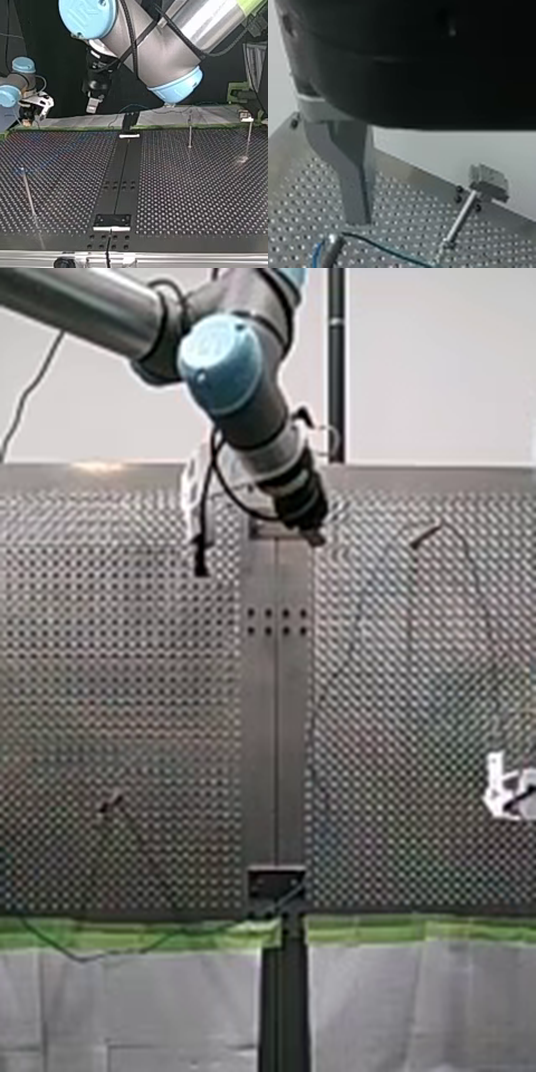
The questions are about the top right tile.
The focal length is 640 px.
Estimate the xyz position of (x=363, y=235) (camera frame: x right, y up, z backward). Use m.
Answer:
(-0.041, -0.110, -0.694)

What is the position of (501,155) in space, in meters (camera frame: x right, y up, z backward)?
(0.211, -0.045, -1.351)

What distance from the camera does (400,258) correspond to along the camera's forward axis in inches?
27.16

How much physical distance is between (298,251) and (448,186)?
30.9 cm

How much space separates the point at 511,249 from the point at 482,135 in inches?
21.83

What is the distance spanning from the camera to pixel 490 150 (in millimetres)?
1350

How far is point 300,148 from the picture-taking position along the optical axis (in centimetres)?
81.4

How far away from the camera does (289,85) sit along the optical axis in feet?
4.53

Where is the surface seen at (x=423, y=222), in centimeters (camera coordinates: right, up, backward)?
(2.6, -10.8, -77.5)

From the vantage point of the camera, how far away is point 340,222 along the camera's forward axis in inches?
27.71

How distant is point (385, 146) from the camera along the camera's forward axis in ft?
4.55

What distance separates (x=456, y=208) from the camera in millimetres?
843

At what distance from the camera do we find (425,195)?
0.84 m

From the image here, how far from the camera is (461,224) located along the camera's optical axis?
746 mm
